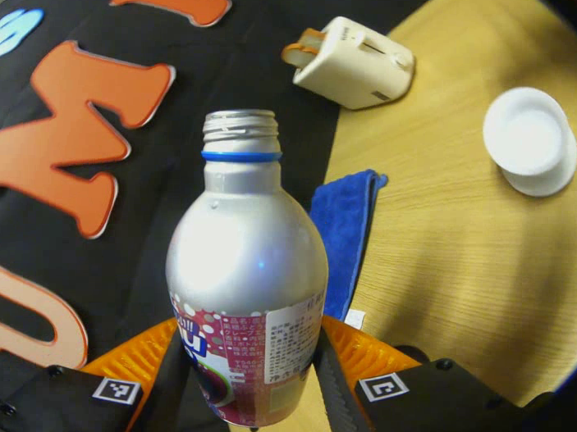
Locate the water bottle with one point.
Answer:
[247,270]

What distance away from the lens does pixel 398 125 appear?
0.367m

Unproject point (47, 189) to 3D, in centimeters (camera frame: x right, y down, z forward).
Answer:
(-32.7, -3.9, 24.5)

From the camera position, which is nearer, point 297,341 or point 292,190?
point 297,341

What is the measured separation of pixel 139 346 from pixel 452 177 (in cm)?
31.8

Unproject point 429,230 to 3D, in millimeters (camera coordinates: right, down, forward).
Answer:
(158, 19, 261)

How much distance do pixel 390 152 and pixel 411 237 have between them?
157 millimetres

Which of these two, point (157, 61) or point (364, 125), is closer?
point (157, 61)

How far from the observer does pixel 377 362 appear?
90mm

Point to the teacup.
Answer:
(528, 132)

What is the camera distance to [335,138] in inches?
20.14

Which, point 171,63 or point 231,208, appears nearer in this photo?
point 231,208

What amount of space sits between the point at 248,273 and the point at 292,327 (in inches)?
1.23

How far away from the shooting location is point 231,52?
0.408 m

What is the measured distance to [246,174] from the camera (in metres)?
0.085

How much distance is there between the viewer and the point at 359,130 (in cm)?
46.0

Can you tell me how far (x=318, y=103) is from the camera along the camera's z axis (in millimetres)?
505

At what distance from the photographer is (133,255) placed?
1.017 ft

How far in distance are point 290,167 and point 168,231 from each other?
0.779ft
